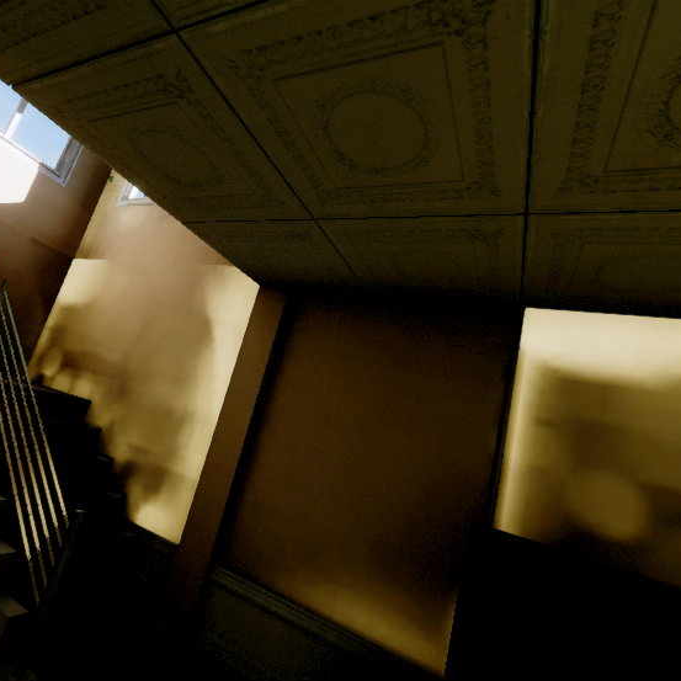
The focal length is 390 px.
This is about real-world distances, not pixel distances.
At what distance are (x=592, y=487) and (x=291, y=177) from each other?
2158 millimetres

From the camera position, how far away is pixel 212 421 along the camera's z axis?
10.2 ft

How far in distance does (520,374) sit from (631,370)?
538 millimetres

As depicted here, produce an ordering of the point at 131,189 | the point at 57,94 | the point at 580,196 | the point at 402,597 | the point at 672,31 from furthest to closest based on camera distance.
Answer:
the point at 131,189 → the point at 402,597 → the point at 57,94 → the point at 580,196 → the point at 672,31

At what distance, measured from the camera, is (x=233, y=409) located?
3015 mm

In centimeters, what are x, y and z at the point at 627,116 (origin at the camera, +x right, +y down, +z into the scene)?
(81, -63, 115)

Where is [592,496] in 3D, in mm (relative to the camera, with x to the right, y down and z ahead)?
(1293, 806, 2078)

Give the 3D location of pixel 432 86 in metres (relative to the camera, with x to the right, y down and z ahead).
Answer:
(0.27, -0.76, 1.20)

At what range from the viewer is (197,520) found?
9.27ft

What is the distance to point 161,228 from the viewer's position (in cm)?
416

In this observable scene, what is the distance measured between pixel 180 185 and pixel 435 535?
240 centimetres

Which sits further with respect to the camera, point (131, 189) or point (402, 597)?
point (131, 189)

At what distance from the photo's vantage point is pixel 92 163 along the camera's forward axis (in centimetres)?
470

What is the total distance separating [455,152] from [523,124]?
0.77 ft

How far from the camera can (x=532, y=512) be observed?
7.05 feet

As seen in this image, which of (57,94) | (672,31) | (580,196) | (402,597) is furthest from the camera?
(402,597)

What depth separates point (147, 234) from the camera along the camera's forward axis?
4.22 meters

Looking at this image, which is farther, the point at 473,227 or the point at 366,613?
the point at 366,613

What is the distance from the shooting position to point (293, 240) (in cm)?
237

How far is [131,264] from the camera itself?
13.7 ft

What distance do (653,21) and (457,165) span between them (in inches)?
24.5

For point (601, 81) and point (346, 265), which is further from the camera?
point (346, 265)

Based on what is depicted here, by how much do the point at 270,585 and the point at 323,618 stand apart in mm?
406
